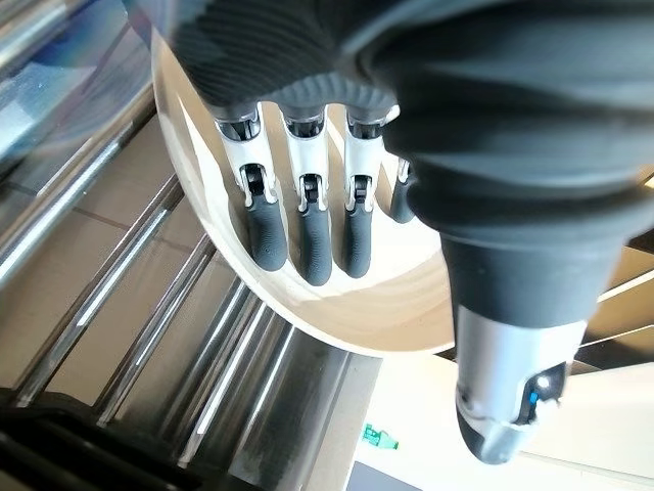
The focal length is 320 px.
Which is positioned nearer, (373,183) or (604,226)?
(604,226)

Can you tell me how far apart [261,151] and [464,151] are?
0.088 m

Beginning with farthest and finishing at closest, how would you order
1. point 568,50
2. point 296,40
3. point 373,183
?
1. point 373,183
2. point 296,40
3. point 568,50

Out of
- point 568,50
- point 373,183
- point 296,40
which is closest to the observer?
point 568,50

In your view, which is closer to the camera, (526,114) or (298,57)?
(526,114)

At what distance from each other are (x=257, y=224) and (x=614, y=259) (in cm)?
11.3

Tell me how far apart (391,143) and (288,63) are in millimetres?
30

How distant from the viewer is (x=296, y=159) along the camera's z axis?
0.130 m

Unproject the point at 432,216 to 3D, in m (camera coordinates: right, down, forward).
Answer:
(0.019, -0.009, 0.061)

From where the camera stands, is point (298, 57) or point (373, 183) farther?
point (373, 183)

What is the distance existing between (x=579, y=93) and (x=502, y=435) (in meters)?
0.076

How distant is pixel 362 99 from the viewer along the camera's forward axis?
85 millimetres

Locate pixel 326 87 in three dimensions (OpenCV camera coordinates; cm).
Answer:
(-0.2, -4.1, 7.5)

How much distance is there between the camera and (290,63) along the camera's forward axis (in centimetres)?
6.9

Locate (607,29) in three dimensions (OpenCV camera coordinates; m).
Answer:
(0.032, -0.028, 0.037)

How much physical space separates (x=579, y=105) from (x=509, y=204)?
0.016 metres

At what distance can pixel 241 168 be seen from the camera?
0.398 feet

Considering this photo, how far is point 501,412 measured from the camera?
0.253 feet

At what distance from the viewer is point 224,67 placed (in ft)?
0.243

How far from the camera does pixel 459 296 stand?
0.070 m

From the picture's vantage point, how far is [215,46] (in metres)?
0.069

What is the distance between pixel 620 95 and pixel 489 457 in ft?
0.287

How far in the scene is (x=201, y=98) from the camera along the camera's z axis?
0.296ft
